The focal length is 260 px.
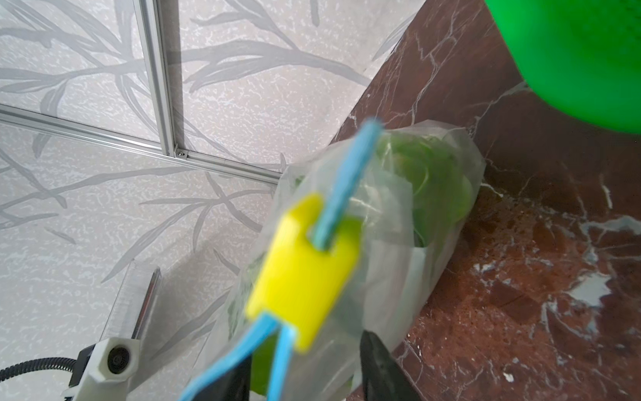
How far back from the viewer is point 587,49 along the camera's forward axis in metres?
0.11

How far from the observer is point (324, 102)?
572 mm

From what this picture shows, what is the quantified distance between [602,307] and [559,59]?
135 millimetres

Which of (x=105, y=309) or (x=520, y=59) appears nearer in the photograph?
(x=520, y=59)

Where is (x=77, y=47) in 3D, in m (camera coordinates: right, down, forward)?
(-0.467, -0.273, 0.459)

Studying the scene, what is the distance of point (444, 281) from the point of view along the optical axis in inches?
10.20

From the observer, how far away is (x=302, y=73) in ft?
1.68

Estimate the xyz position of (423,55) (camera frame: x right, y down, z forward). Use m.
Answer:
(0.136, -0.180, 0.352)

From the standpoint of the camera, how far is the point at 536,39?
4.68 inches

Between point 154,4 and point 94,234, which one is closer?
point 154,4

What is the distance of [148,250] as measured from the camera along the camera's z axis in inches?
24.20

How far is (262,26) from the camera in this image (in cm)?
43.4

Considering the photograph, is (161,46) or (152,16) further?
(161,46)

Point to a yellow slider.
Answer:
[301,270]

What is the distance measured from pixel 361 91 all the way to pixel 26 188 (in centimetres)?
79.5

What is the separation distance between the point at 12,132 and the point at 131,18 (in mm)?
488

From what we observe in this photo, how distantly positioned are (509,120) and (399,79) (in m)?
0.20

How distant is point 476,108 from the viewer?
261 mm
